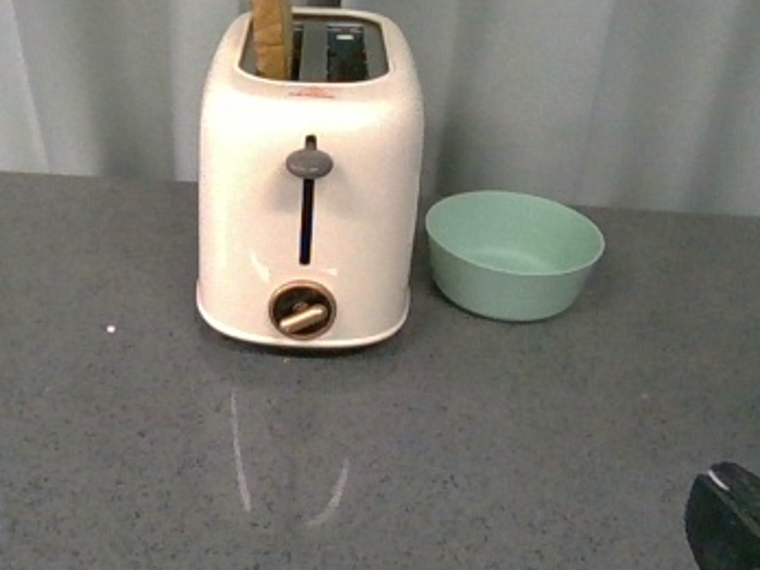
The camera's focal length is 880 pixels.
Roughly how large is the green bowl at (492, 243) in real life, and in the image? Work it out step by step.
True span ≈ 11.3 cm
Opposite edges: (431, 255), (601, 255)
Span in the image = 601 − 431 = 170 px
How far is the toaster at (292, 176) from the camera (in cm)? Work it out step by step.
True span ≈ 12.2 cm
Opposite edges: (200, 173), (418, 182)
Span in the image = √((418 − 200)² + (182 − 173)²) = 218 px
Distance = focal length × true span / span in the image = 880 × 12.2 / 218 = 49.2 cm
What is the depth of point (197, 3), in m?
0.676
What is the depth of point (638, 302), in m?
0.615
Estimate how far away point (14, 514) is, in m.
0.430
